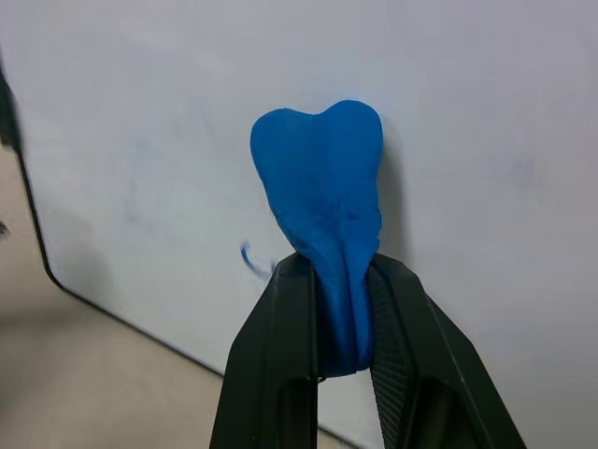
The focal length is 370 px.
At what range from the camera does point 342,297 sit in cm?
8.0

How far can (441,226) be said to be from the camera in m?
0.115

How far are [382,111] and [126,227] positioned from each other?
5.19 inches

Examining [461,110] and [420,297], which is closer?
[420,297]

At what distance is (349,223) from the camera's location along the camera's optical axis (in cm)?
9.1

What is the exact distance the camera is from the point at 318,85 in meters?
0.114

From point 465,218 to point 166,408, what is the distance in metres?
0.177

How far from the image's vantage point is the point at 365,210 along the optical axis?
0.301 ft

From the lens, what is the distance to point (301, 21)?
0.347 ft

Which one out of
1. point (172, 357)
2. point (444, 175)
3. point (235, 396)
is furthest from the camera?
point (172, 357)

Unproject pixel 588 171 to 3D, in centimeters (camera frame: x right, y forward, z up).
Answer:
(7.6, 9.4, 1.4)

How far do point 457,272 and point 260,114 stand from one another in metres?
0.083

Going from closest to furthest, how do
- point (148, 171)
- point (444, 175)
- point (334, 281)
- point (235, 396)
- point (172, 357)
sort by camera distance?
point (235, 396)
point (334, 281)
point (444, 175)
point (148, 171)
point (172, 357)

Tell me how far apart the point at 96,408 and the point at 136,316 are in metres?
0.050

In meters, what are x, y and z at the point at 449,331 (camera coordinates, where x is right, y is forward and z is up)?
(0.028, 0.067, -0.020)

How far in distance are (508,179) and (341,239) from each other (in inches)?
2.06

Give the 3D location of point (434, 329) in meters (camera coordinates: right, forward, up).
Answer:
(0.025, 0.066, -0.019)

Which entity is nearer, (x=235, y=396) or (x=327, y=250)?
(x=235, y=396)

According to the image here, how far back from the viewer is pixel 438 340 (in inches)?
2.56

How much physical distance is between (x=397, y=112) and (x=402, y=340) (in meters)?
0.069

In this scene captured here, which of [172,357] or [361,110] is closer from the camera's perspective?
[361,110]

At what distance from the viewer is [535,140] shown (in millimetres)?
95

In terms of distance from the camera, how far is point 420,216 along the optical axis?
0.381ft
